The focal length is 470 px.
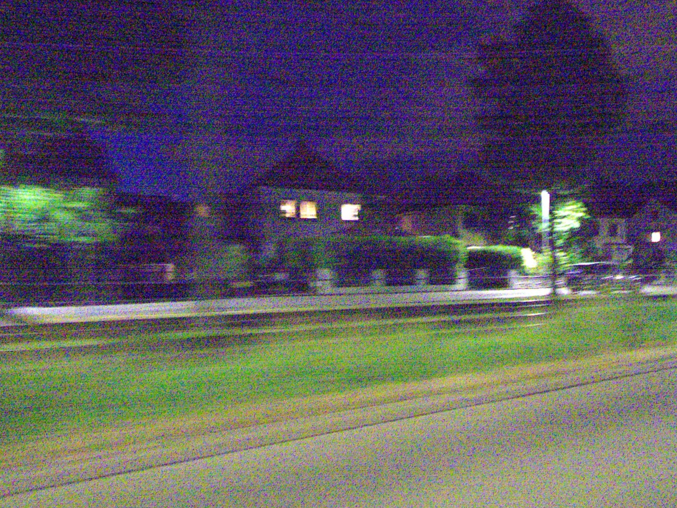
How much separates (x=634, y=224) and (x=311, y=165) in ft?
163

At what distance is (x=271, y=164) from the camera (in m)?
35.6

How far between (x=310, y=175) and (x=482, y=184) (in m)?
14.1

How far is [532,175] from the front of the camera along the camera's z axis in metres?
20.5

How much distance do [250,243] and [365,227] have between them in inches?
395

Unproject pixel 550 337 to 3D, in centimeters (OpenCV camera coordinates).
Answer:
(321, 121, 682)

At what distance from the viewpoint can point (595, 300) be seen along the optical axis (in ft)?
23.4

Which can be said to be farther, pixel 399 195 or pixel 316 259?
pixel 399 195

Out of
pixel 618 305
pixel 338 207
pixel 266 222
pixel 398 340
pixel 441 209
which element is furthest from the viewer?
pixel 441 209

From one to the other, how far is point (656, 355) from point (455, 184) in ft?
120

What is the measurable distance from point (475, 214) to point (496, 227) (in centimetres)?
234

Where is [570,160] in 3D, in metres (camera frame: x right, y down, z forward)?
(10.00, -3.91, 19.39)

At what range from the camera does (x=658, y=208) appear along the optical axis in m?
57.2

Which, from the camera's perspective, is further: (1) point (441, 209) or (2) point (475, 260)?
(1) point (441, 209)

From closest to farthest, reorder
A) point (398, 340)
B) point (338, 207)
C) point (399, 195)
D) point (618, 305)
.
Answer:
point (398, 340) < point (618, 305) < point (338, 207) < point (399, 195)

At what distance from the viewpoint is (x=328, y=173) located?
116 feet

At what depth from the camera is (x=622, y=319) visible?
7.71m

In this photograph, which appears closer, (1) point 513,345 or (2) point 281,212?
(1) point 513,345

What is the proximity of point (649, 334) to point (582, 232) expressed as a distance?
27942 millimetres

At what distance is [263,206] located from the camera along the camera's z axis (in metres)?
31.9

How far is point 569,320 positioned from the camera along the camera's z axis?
7088 mm

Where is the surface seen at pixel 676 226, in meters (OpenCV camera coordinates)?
(42.38, -3.38, 54.97)

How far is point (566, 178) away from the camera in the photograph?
20921mm
